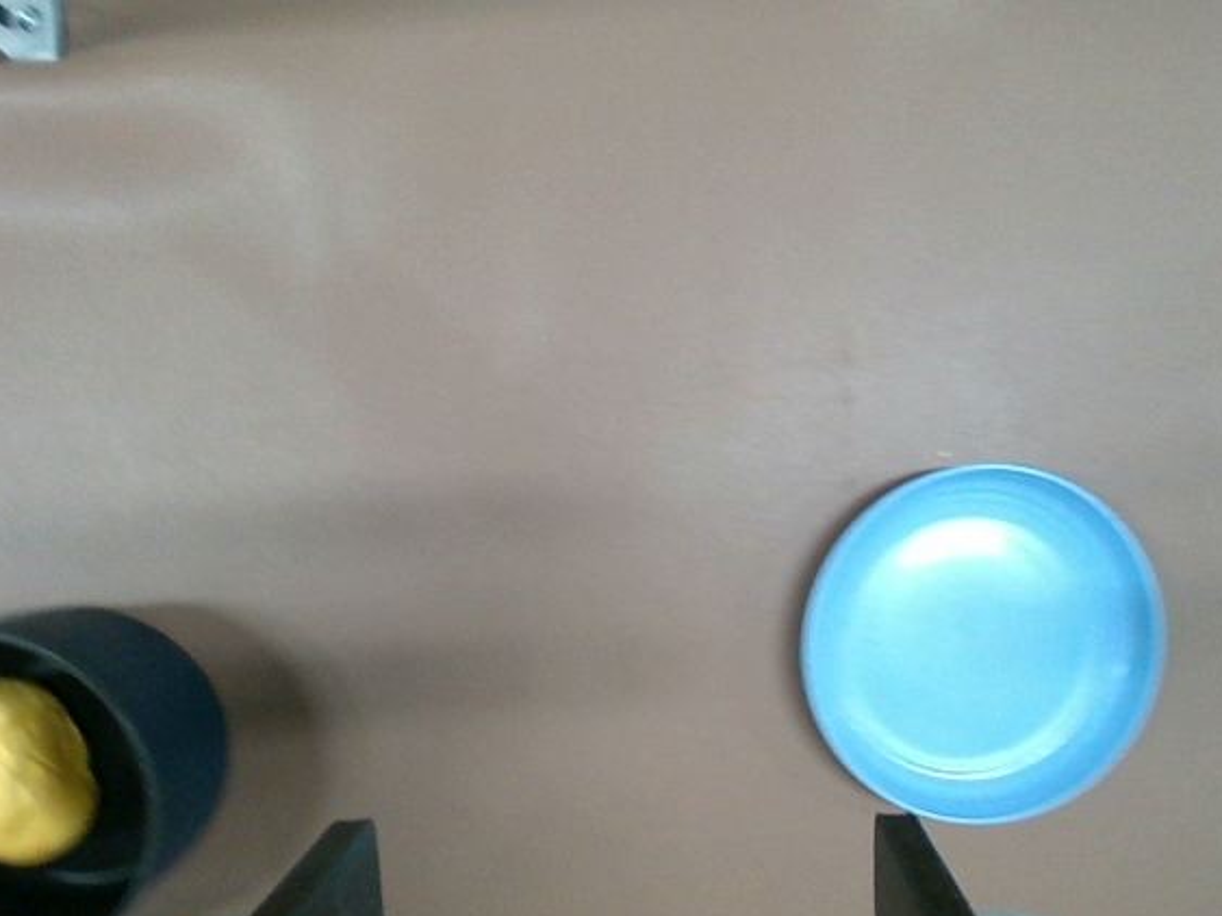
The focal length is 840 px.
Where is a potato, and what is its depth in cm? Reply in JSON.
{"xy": [27, 769], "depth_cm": 41.4}
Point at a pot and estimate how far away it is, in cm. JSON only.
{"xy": [146, 728], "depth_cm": 38.7}
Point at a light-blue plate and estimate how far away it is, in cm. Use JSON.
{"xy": [982, 643], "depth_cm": 46.8}
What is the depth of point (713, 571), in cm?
46.5
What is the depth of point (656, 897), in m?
0.476
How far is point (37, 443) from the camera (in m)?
0.445
